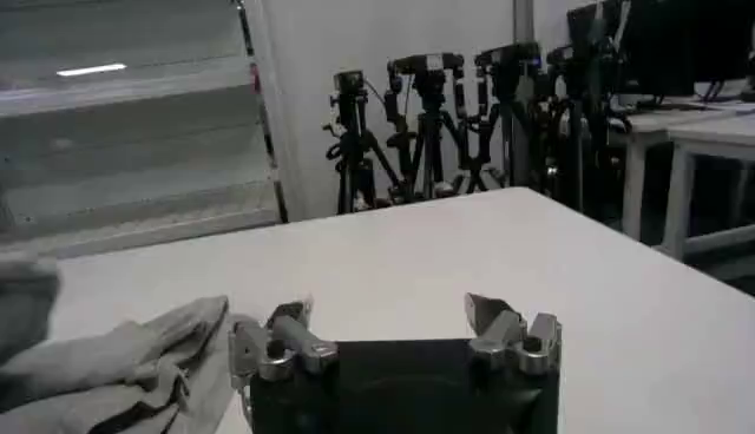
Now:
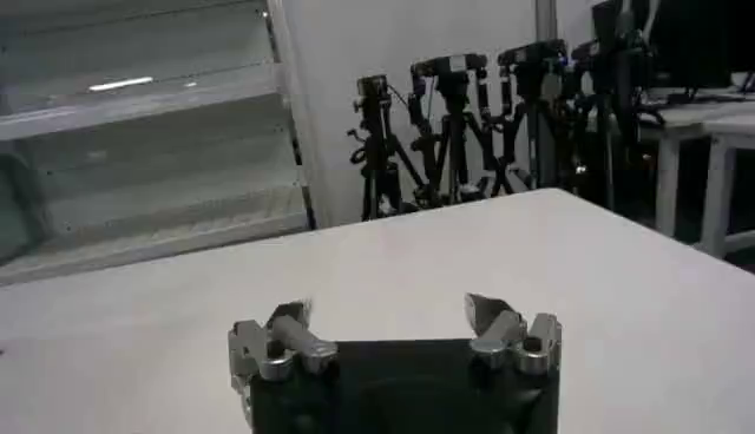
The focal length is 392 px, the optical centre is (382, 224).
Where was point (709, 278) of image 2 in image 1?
[660, 276]
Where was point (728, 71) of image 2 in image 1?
[692, 81]
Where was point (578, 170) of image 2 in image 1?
[549, 171]
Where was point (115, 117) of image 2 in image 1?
[78, 103]
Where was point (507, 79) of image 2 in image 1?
[483, 80]
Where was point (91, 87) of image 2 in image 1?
[58, 72]
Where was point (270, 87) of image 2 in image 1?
[245, 78]
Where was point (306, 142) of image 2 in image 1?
[279, 136]
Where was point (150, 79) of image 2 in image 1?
[121, 66]
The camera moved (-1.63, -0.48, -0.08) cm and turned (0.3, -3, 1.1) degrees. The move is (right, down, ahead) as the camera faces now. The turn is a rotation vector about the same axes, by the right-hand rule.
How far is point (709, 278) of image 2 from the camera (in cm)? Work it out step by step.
In image 1: (660, 276)
Lens distortion: small
Without the rotation = (660, 276) rotated by (-0.3, 3, -1.1) degrees = (693, 274)
Parallax in x = 693 − 709 = -16 px
Pixels from centre = 693 − 382 = 311 px
Depth = (focal length × move right − pixels from centre × move ahead) ÷ parallax = (392 × (-1.63) − 311 × (-0.08)) ÷ (-16) = (-638.96 − (-24.88)) ÷ (-16) = -614.08 ÷ (-16) = 38.4 cm
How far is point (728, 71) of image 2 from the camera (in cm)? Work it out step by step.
In image 1: (692, 81)
Lens distortion: small
Without the rotation = (692, 81) rotated by (-0.3, 3, -1.1) degrees = (723, 71)
Parallax in x = 723 − 728 = -5 px, too small to triangulate
Depth ≈ 119.5 cm
